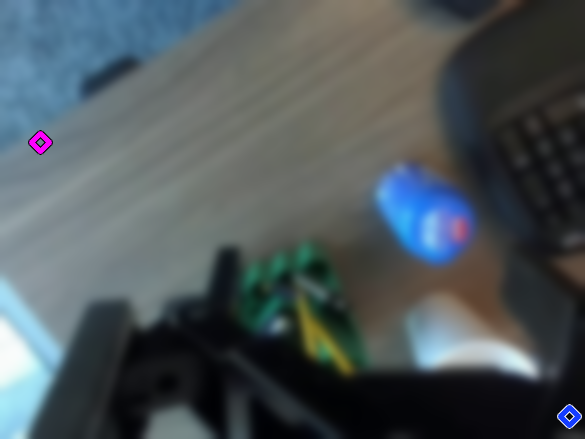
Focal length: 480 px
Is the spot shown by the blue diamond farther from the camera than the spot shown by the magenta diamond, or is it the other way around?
the spot shown by the magenta diamond
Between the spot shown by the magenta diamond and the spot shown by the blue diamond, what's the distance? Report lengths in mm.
around 445 millimetres
